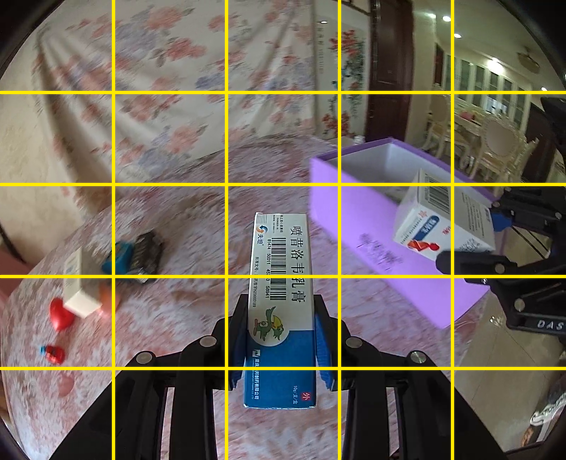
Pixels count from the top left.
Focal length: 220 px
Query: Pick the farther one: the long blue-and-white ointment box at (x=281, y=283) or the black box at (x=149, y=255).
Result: the black box
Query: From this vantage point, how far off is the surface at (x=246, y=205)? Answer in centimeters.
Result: 42.2 cm
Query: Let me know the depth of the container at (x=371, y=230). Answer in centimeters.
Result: 26.3 cm
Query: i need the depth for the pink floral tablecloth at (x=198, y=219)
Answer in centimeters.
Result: 40.2 cm
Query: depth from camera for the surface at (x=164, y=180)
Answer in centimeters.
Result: 54.2 cm
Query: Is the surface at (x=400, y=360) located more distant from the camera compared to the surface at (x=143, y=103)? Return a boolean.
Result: false
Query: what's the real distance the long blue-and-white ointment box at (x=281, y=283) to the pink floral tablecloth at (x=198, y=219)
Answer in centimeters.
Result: 34.0 cm
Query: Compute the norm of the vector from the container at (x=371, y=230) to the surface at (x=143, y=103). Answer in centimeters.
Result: 80.2 cm
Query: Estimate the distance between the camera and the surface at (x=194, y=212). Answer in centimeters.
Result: 41.9 cm
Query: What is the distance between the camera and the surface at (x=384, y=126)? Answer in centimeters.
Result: 169.3 cm
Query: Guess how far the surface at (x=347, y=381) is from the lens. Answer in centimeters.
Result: 6.4 cm
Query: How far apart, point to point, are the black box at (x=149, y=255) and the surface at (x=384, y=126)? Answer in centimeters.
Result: 217.3 cm
